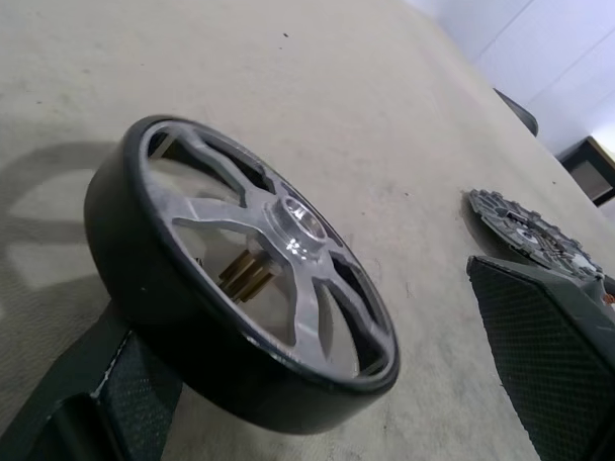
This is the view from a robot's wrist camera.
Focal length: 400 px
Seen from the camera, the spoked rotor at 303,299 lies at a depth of 8 cm.
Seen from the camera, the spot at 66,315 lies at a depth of 9 cm.
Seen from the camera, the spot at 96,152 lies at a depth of 12 cm.
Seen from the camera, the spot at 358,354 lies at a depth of 10 cm.
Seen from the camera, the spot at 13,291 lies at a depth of 9 cm.
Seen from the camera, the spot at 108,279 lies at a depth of 7 cm.
